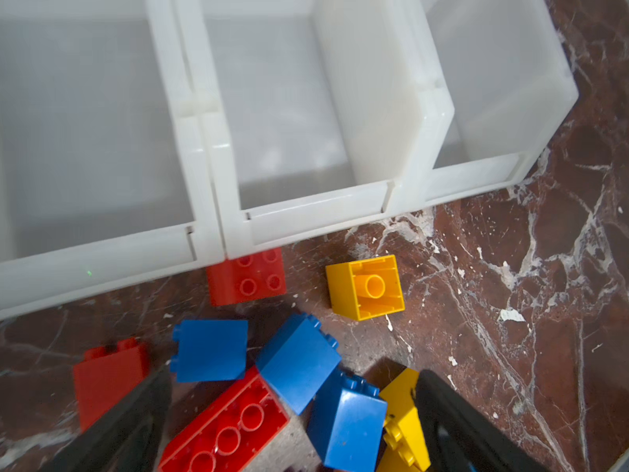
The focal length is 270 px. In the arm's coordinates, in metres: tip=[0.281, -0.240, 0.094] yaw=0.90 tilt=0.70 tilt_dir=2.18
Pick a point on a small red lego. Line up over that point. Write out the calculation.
Small red lego: at (250, 277)
Spot straight below the gripper: (259, 346)
Error right in the picture ≈ -0.008 m
Error up in the picture ≈ 0.039 m
Picture right, in the arm's axes = (cos(yaw), sin(yaw)) = (cos(0.90), sin(0.90)) = (0.622, 0.783)
Picture up, in the arm's axes = (-sin(yaw), cos(yaw)) = (-0.783, 0.622)
Move = error right * picture right + error up * picture up = -0.008 * (0.622, 0.783) + 0.039 * (-0.783, 0.622) = (-0.036, 0.018) m
New position = tip + move = (0.281, -0.240) + (-0.036, 0.018) = (0.245, -0.222) m
Length of the move = sqrt((-0.036)^2 + 0.018^2) = 0.040 m
Already lined up (within 0.02 m)? 0.040 >= 0.02, so no
